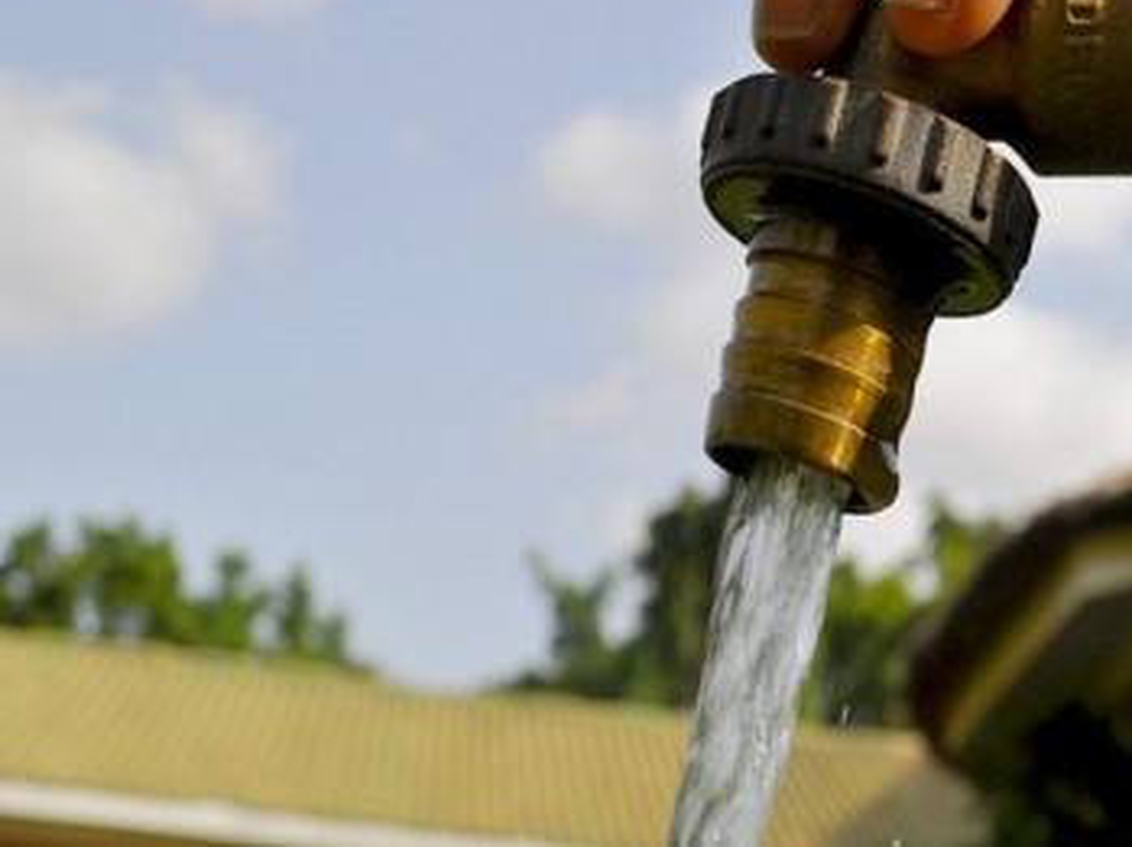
the knurled hose coupling grip opening	0.04m.
camera-to-knurled hose coupling distance	0.47m.
